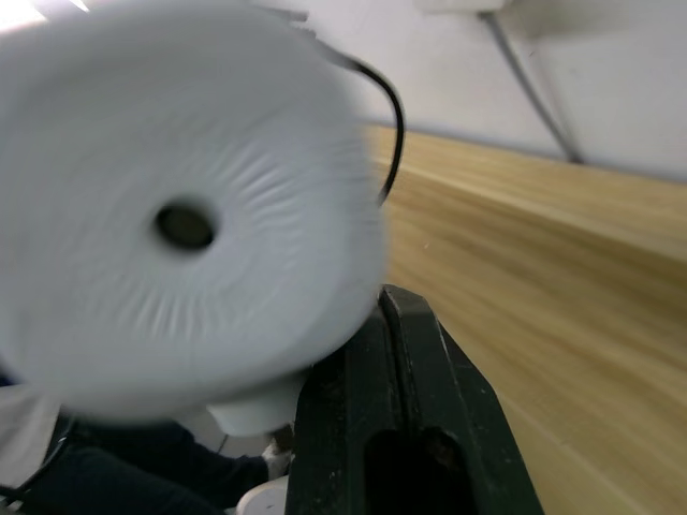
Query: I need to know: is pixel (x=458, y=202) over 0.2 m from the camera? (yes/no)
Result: yes
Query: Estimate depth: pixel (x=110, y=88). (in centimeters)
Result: That's 5.6 cm.
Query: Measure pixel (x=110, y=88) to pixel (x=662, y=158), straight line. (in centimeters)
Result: It comes to 36.2 cm.
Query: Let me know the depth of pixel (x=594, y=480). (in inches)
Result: I'd estimate 9.1 in.
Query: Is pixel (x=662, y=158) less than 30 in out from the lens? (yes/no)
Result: yes
